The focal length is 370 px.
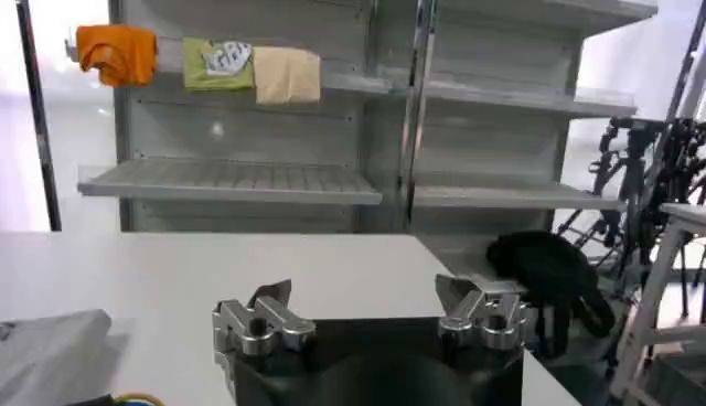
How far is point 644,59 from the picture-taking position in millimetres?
1730

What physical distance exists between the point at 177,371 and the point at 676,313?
2266 mm

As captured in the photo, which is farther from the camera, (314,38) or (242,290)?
(314,38)

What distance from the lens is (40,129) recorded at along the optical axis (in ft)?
2.88

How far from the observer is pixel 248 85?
1036mm

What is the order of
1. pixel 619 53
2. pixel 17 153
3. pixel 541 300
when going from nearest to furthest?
pixel 541 300
pixel 17 153
pixel 619 53

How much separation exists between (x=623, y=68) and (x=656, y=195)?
25.73 inches

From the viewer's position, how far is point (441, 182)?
1.47 meters

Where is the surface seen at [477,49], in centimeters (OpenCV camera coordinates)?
(50.4, -67.6, 152.9)

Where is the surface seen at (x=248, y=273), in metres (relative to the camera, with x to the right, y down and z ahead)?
(-0.148, 0.086, 0.499)

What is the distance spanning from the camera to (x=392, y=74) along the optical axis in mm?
1199

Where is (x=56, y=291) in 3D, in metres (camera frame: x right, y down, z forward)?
(-0.341, 0.093, 0.410)

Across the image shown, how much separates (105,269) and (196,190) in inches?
25.93

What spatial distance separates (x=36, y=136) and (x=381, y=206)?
981mm

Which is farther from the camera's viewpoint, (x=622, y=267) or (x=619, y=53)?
(x=619, y=53)

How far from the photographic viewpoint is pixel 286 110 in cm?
144.8

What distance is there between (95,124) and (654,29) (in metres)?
2.40

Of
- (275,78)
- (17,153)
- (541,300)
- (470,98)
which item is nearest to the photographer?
(275,78)

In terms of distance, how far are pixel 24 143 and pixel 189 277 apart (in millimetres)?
1602

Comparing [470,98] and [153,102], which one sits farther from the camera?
[153,102]

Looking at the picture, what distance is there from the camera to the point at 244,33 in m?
1.37

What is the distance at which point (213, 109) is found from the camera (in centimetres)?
139.4

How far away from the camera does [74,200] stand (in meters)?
1.37
